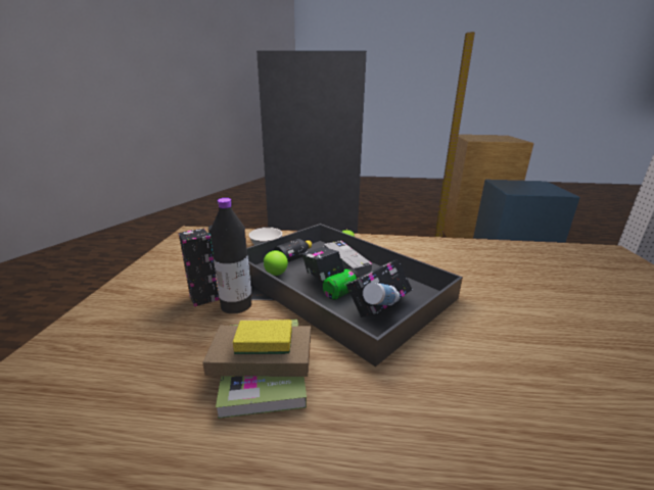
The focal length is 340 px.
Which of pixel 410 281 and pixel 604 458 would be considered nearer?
pixel 604 458

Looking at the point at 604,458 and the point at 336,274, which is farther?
the point at 336,274

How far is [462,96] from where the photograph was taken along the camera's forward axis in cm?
215.1

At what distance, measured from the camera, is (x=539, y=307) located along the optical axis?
98.0cm

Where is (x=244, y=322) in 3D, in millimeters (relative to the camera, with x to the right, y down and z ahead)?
(-180, 169, 748)

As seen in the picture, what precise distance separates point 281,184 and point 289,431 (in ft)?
7.391

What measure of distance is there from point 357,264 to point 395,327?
32.4 centimetres

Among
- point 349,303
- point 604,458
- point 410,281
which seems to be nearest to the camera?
point 604,458

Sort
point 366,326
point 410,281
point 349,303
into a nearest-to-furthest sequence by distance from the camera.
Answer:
1. point 366,326
2. point 349,303
3. point 410,281

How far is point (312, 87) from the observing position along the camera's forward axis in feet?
7.839

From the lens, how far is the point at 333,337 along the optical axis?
2.767 ft

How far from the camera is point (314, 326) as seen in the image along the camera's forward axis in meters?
0.891

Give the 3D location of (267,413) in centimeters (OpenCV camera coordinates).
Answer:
(-11.4, 32.1, 64.8)

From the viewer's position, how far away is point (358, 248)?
4.109 feet

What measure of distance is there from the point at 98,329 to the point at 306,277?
1.913 ft

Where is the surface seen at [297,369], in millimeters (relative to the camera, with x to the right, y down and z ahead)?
(-59, 250, 686)

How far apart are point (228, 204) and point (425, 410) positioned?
633mm

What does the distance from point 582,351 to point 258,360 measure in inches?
29.96

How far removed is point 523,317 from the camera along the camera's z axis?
935mm

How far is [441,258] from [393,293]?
50.2cm

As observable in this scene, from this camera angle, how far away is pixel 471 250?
1334 mm

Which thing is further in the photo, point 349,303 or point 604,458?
point 349,303

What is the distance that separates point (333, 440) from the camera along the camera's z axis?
0.600 meters
